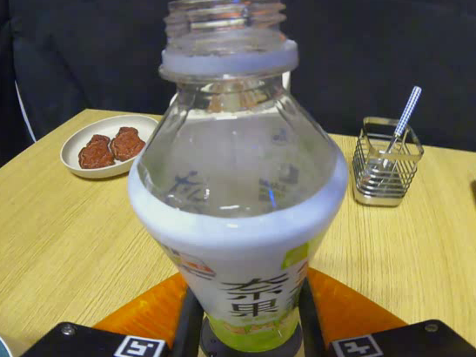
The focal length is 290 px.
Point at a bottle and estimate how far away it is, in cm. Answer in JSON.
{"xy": [238, 175], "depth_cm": 6.5}
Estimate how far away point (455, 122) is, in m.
0.461
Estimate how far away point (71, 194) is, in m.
0.379
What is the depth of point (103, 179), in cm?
40.9
